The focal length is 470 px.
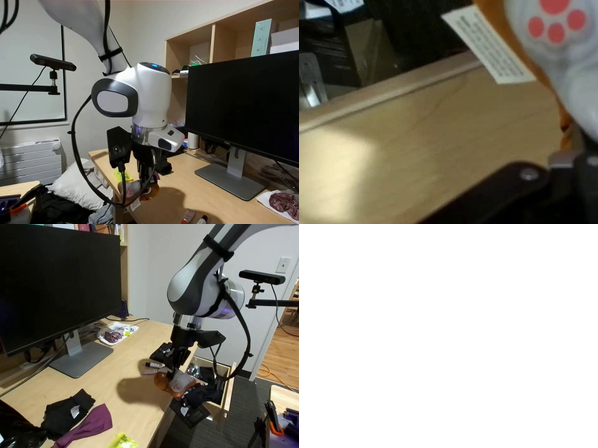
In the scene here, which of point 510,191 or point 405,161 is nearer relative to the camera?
point 510,191

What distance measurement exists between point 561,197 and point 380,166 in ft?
0.515

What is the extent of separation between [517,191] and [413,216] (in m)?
0.170

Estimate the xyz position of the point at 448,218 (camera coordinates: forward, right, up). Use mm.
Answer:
(105, 0, -23)

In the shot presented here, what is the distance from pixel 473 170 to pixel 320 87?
0.580 ft

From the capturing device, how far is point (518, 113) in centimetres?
25.6

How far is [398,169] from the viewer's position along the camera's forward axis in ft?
0.858

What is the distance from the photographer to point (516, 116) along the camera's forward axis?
0.844ft

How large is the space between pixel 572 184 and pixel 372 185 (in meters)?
0.165

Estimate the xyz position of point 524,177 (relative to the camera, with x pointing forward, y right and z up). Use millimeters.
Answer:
(119, 20, -17)

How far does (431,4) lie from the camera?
1.015 m

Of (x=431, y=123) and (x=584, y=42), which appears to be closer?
(x=584, y=42)

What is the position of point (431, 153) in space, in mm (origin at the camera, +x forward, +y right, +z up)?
(261, -8, -22)

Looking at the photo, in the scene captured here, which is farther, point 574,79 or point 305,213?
point 305,213

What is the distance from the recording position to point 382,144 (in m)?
0.255

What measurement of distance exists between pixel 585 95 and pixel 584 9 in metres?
0.025

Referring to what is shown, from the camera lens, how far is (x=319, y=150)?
253mm

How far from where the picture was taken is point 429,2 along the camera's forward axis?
3.326 feet

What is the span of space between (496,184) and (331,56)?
12.56 inches

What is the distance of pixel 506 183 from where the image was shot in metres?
0.116

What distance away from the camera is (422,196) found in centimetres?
27.0
